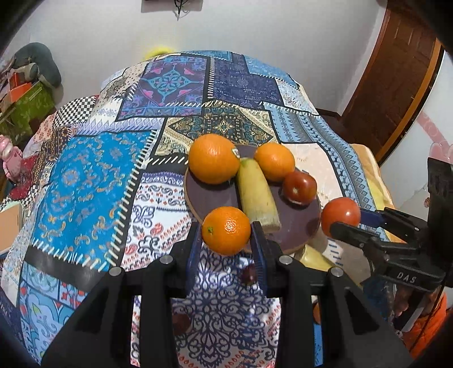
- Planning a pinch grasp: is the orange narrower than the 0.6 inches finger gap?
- nope
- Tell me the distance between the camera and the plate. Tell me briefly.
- Around 8.1 inches.
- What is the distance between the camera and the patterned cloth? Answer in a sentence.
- That's 8.4 inches.
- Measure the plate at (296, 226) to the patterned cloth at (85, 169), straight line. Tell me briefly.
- Approximately 12.9 inches.
